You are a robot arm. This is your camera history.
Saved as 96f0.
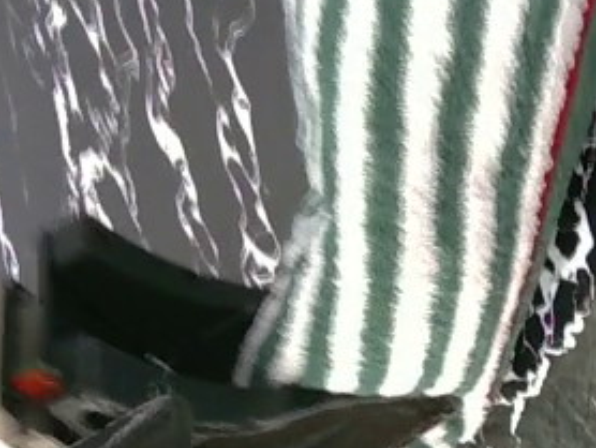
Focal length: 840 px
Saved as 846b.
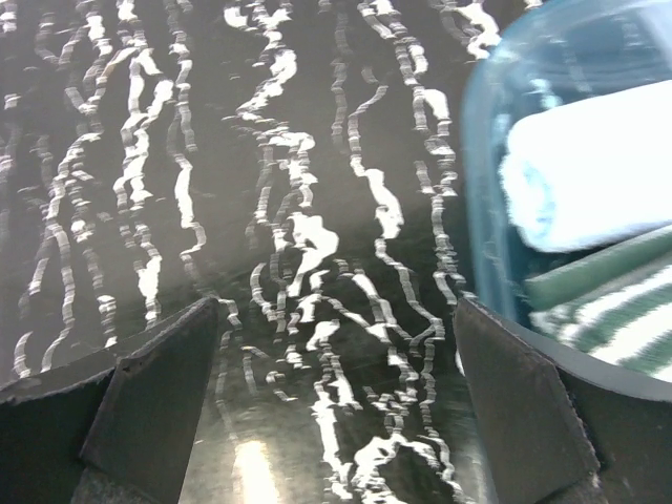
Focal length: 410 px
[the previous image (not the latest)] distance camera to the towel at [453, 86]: 192 millimeters
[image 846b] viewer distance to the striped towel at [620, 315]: 155 millimeters
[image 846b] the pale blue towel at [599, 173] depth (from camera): 195 millimeters
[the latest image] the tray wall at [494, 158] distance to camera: 271 millimeters
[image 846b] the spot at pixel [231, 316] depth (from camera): 277 millimeters
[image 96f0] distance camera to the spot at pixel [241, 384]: 250 millimeters
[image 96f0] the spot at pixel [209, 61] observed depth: 385 millimeters
